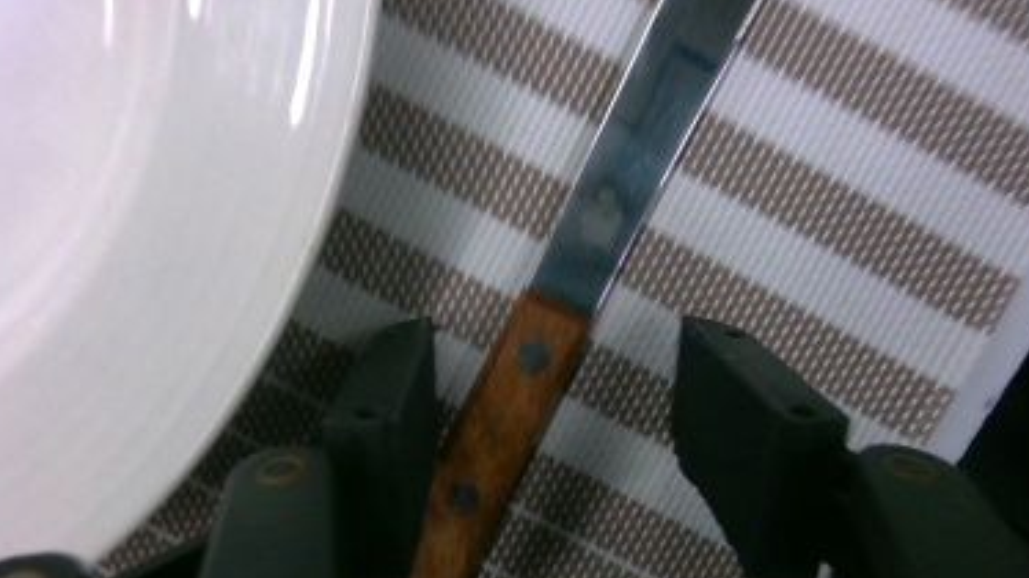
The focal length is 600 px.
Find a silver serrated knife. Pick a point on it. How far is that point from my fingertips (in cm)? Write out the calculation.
Where the fingertips would meet: at (560, 362), depth ~ 11.4 cm
Silver serrated knife: at (697, 23), depth ~ 10.8 cm
Forward = object depth - fingertip depth = 10.8 - 11.4 = -0.6 cm
Right of the fingertips ~ 2.5 cm
Down from the fingertips ~ -6.2 cm
Straight-line distance = sqrt(forward**2 + right**2 + down**2) = sqrt((-0.6)**2 + 2.5**2 + (-6.2)**2) = 6.7 cm
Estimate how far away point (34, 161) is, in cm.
11.2
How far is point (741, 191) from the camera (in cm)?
11.4
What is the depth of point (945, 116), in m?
0.110
